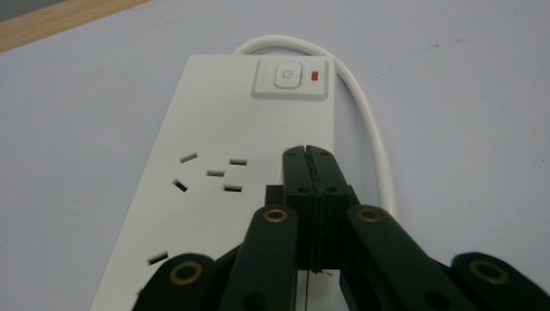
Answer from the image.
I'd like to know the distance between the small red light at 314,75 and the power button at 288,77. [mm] ~13 millimetres
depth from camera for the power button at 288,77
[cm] ~15 centimetres
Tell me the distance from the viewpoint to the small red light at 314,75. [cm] ~15 centimetres
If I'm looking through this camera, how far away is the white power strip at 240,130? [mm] ~135 millimetres
